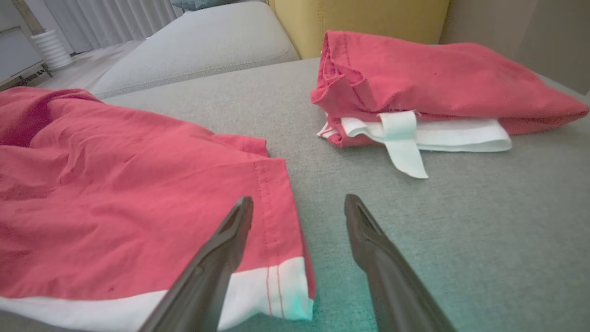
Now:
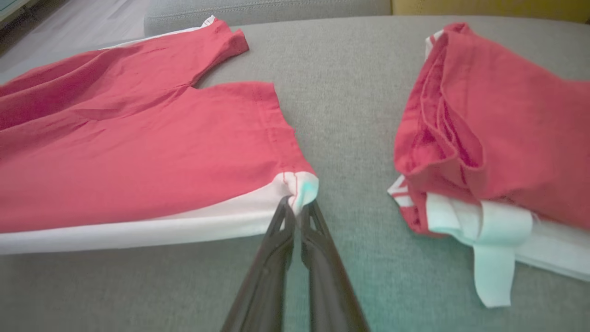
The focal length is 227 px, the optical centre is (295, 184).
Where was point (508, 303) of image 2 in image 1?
[426, 176]
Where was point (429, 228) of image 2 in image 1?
[347, 134]
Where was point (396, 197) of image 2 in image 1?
[323, 134]
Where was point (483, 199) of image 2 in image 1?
[379, 112]
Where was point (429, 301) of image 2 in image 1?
[368, 190]
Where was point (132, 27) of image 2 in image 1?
hidden
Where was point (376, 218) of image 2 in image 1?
[313, 152]
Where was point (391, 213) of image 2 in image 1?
[323, 147]
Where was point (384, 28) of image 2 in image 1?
[295, 63]
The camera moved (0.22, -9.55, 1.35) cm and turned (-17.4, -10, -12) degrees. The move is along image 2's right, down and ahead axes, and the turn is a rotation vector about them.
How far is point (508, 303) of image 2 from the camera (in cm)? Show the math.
Match in image 1: (426, 176)
Lens distortion: too large to triangulate
Estimated depth ≈ 12.2 cm
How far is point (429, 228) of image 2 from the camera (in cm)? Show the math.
Match in image 1: (347, 134)
Lens distortion: small
Corrected for the turn = (347, 134) rotated by (17.4, 10, 12) degrees = (420, 68)
Shift in y = 68 − 228 = -160 px
Pixels from centre = 68 − 184 = -116 px
Depth = (focal length × move down − pixels from centre × move ahead) / shift = (227 × (-9.55) − (-116) × 1.35) / (-160) = (-2167.85 − (-156.6)) / (-160) = -2011.25 / (-160) = 12.6 cm
